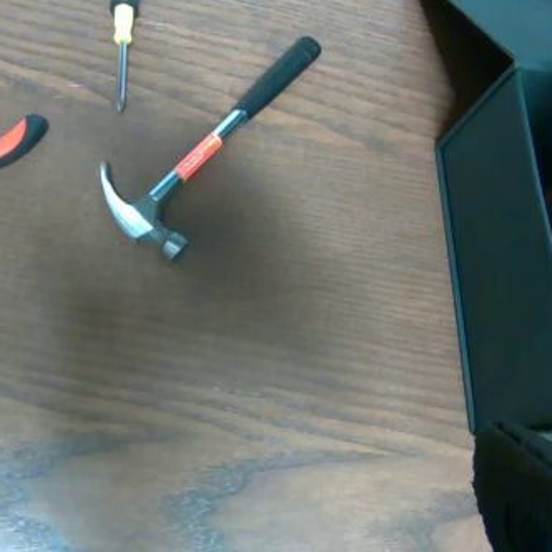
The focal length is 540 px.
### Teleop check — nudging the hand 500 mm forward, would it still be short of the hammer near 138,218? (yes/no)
No

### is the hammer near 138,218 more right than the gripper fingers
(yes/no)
No

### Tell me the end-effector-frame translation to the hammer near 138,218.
40 mm to the left, 38 mm down, 196 mm forward

